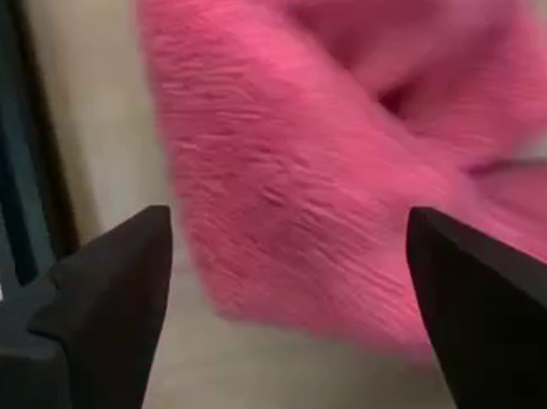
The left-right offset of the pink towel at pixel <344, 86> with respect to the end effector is 1.4 cm right.
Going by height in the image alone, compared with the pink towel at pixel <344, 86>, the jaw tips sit lower.
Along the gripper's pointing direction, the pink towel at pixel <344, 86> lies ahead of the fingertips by 3.6 cm.
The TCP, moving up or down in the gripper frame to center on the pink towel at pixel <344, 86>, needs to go 2.2 cm up.
